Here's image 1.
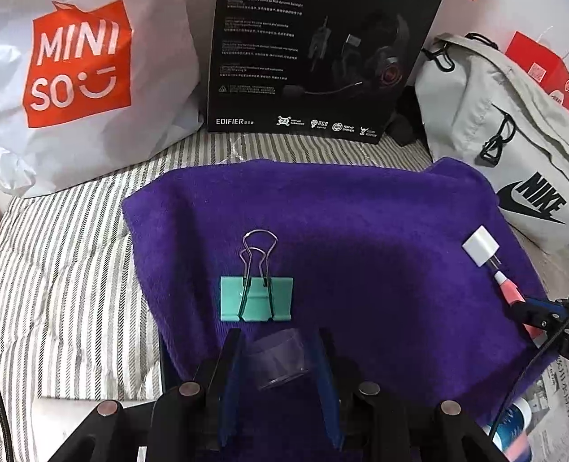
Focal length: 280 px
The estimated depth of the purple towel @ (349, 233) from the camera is 21.4 centimeters.
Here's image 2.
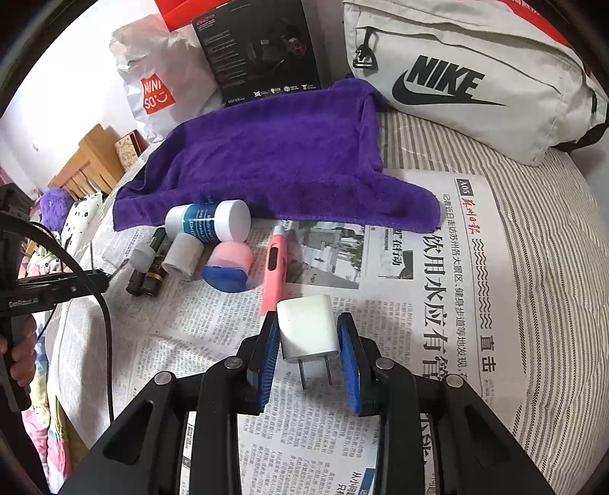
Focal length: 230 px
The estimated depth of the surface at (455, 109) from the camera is 19.6 centimeters.
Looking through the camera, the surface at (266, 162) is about 24.2 centimeters away.
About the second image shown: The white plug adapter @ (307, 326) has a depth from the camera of 10.3 centimeters.
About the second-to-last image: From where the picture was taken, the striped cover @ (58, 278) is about 15.0 centimeters away.
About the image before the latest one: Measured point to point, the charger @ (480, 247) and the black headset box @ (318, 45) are 24.3 centimeters apart.
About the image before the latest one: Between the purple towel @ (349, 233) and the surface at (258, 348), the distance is 12.8 centimeters.
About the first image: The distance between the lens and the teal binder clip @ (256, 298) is 15.2 centimeters.
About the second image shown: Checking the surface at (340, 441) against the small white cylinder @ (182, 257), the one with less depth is the surface at (340, 441).
